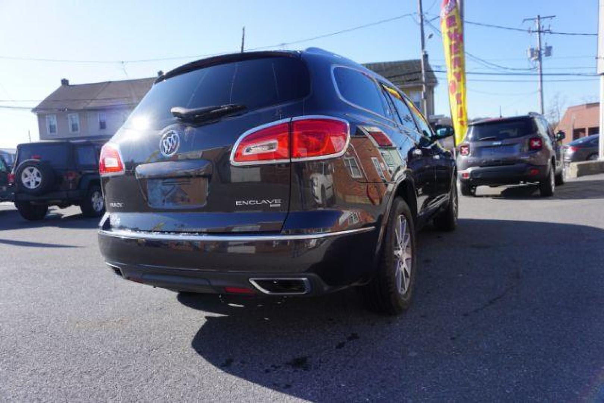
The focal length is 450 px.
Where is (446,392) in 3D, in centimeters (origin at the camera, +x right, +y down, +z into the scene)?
(69, 92, 217)

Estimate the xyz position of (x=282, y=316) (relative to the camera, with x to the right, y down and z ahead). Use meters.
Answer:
(-0.14, 0.82, 3.23)

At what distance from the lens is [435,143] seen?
5141mm

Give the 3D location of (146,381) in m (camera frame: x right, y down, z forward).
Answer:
(-0.83, 0.96, 2.41)

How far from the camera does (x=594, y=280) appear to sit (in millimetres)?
3746

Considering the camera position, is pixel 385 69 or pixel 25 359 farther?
pixel 385 69

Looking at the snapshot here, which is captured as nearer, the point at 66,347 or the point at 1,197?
the point at 66,347

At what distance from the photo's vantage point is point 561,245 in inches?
196

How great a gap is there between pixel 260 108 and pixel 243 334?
1.48 m

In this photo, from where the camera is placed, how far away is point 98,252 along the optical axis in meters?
5.96

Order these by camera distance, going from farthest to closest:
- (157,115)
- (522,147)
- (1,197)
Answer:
(1,197)
(522,147)
(157,115)

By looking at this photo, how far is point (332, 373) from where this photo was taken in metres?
2.40

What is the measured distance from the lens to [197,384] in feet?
7.74

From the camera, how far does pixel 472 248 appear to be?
5062 millimetres

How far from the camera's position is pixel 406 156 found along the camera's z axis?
3523mm

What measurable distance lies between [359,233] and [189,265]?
95 centimetres

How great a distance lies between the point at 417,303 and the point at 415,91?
32476 mm

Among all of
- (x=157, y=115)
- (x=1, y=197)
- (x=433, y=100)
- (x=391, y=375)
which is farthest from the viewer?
(x=433, y=100)

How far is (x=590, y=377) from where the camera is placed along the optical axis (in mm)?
2252

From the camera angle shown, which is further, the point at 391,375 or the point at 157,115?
the point at 157,115

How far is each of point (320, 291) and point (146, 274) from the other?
105 cm

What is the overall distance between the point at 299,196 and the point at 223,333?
124cm

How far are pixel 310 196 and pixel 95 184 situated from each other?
31.3 feet
